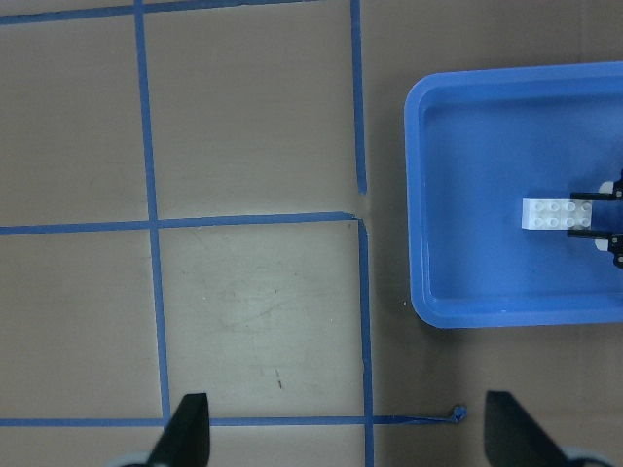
Query: Depth reading at the spot at x=545, y=140? Report lengths in inches. Answer in JSON.
Result: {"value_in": 19.1}
Query: Estimate the distance between the camera and the spot at x=463, y=412. Report lengths in inches. Answer in JSON.
Result: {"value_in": 20.4}
Query: Is the separation between the spot at x=201, y=118 and the camera under 30 inches? Answer in JSON.
Result: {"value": true}
